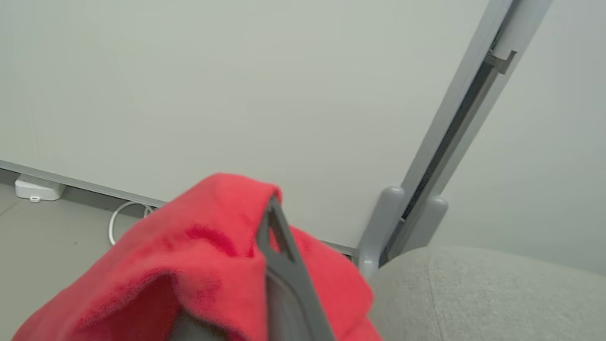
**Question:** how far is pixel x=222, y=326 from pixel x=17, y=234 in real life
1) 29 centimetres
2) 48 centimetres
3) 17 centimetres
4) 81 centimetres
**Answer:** 4

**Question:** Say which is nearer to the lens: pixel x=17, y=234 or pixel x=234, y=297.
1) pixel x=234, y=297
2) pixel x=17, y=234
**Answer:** 1

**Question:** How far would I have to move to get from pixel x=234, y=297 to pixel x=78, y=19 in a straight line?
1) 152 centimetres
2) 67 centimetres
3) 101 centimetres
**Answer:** 2

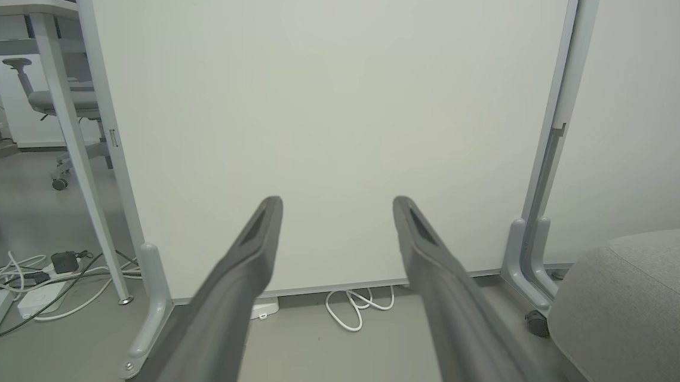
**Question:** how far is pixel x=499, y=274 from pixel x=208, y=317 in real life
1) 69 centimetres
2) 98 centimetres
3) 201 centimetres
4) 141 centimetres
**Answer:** 2

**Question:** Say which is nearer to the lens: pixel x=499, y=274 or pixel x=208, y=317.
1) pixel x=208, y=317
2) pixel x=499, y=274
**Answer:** 1

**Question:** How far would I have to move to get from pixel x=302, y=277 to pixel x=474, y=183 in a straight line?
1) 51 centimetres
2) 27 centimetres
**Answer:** 1

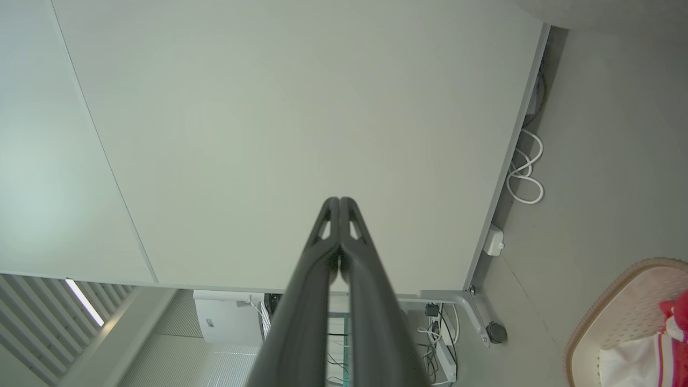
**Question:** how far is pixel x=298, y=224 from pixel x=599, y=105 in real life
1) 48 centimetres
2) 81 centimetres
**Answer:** 2

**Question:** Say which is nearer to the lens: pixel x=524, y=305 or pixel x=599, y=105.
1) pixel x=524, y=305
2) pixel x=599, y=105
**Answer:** 2

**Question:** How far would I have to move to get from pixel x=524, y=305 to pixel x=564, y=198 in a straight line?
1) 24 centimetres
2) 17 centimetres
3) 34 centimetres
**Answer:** 3

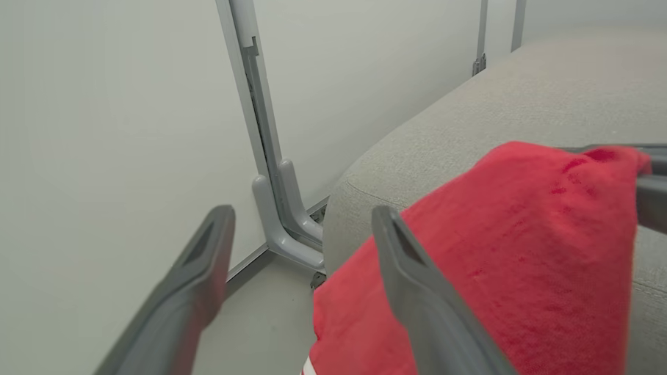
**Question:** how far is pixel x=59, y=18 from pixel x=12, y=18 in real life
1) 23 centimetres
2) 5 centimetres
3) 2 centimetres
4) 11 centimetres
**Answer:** 2

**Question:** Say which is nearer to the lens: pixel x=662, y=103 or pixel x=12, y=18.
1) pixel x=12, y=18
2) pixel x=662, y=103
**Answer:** 1

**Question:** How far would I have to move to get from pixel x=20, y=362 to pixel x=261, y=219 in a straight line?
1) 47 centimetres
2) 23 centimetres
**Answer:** 1

